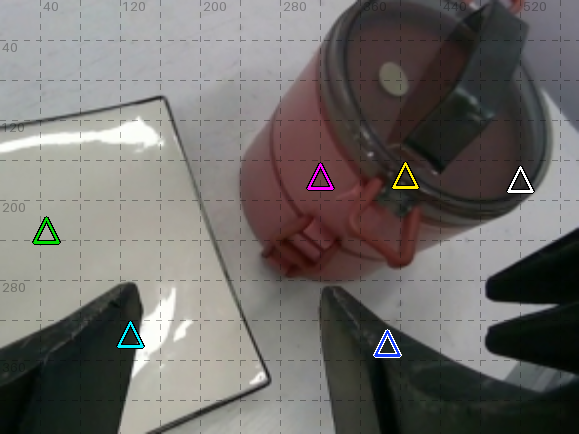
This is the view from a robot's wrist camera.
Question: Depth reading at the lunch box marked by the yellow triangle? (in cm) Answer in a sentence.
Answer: The camera sees the lunch box marked by the yellow triangle at a depth of 24.2 cm.

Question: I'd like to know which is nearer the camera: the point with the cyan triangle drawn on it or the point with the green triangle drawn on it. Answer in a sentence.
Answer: From the camera's viewpoint, the closer of the point with the cyan triangle drawn on it and the point with the green triangle drawn on it is the point with the cyan triangle drawn on it.

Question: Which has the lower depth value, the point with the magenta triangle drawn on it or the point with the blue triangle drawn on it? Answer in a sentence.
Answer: Of the point with the magenta triangle drawn on it and the point with the blue triangle drawn on it, the lower depth value goes to the point with the blue triangle drawn on it.

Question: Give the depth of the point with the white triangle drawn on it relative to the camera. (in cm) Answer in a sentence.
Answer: The point with the white triangle drawn on it has a depth from the camera of 27.8 cm.

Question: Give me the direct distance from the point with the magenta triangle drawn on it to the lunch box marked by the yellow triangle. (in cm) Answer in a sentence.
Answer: The estimated distance from the lunch box marked by the yellow triangle to the point with the magenta triangle drawn on it is 5.1 cm.

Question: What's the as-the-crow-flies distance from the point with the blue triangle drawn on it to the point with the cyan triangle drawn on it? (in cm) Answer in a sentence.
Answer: From the point with the blue triangle drawn on it to the point with the cyan triangle drawn on it it is 7.7 cm.

